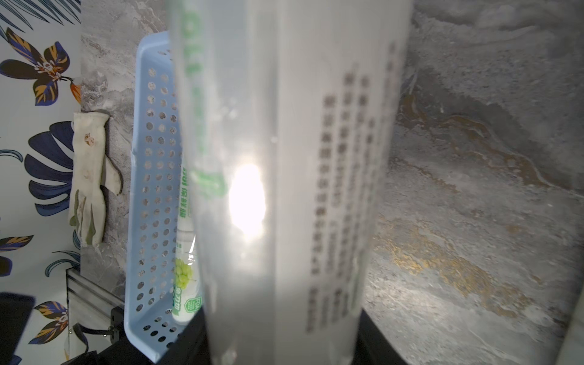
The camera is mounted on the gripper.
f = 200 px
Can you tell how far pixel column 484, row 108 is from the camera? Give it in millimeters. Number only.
175
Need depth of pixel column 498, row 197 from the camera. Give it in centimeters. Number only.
17.2
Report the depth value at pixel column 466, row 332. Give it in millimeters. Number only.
182
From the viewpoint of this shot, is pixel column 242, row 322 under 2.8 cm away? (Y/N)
N
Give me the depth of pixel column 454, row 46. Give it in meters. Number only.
0.183
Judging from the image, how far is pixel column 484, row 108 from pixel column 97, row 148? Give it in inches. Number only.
23.2
